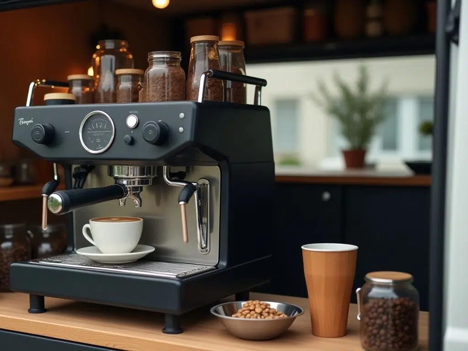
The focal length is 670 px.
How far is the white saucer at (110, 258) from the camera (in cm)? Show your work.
Opposite edges: (76, 253), (154, 250)
True span ≈ 17.1 cm
Apparent span = √((154 - 76)² + (253 - 250)²) = 78 px
Distance from the camera = focal length · true span / apparent span = 670 · 17.1 / 78 = 146.9 cm
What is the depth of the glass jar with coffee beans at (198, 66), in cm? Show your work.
Opposite edges: (205, 35), (205, 100)
True span ≈ 13.8 cm
Apparent span = 100 - 35 = 65 px
Distance from the camera = focal length · true span / apparent span = 670 · 13.8 / 65 = 142.2 cm
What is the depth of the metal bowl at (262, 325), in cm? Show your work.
Opposite edges: (210, 311), (303, 313)
True span ≈ 18.0 cm
Apparent span = √((303 - 210)² + (313 - 311)²) = 93 px
Distance from the camera = focal length · true span / apparent span = 670 · 18.0 / 93 = 129.7 cm
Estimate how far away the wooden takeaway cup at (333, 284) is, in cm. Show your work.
Opposite edges: (329, 243), (329, 337)
True span ≈ 18.4 cm
Apparent span = 337 - 243 = 94 px
Distance from the camera = focal length · true span / apparent span = 670 · 18.4 / 94 = 131.1 cm
